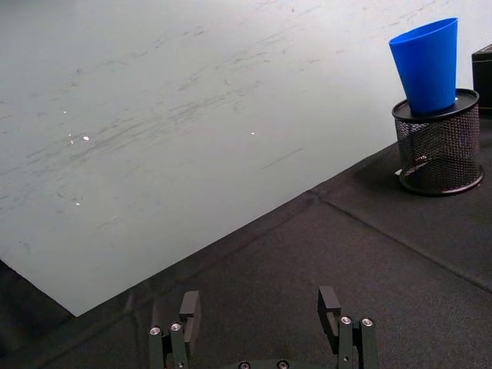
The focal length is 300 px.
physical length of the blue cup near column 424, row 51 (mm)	94
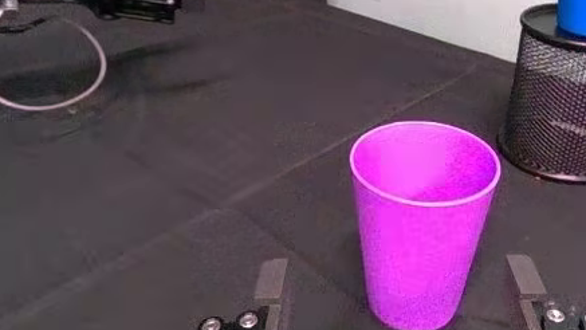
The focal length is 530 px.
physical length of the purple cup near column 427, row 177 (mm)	94
